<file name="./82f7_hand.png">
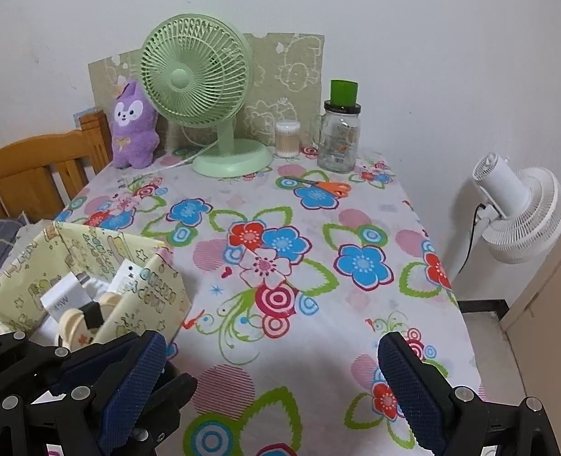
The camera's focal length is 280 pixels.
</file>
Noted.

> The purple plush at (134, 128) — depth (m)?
0.554
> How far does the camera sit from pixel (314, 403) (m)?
0.217
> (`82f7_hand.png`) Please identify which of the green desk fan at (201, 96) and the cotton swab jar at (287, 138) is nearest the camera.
green desk fan
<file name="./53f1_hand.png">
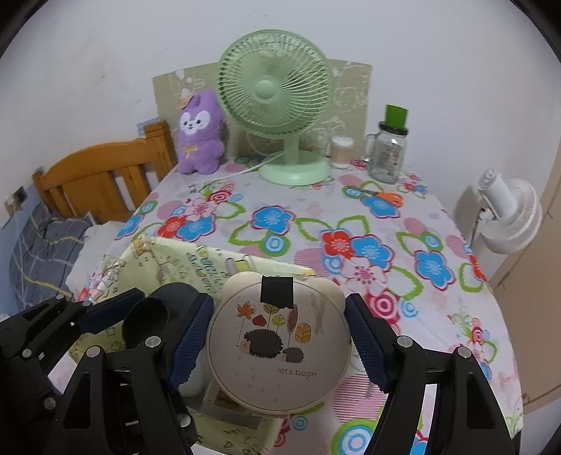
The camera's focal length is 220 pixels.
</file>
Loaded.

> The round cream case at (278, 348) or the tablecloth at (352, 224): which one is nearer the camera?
round cream case
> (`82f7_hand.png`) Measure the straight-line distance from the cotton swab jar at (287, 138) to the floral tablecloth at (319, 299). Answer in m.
0.398
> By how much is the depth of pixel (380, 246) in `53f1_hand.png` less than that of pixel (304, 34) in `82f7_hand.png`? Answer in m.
0.183
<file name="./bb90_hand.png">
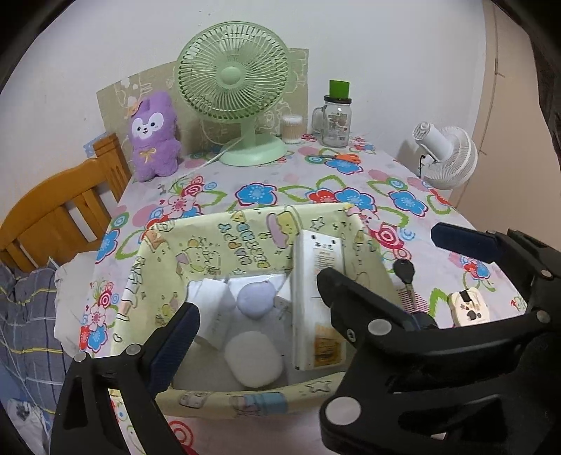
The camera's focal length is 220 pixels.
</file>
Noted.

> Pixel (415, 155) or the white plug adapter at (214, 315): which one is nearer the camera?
white plug adapter at (214, 315)
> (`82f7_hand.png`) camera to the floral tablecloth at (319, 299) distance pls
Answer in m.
0.312
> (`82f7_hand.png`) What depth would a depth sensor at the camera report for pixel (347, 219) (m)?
0.437
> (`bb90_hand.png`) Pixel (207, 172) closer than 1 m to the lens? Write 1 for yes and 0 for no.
1
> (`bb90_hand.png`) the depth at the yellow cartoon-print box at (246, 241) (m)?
0.204
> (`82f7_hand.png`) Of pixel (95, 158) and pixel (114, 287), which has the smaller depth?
pixel (114, 287)
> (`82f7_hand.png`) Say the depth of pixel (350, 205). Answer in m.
0.471
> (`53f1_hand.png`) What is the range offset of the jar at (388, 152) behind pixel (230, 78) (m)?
0.120
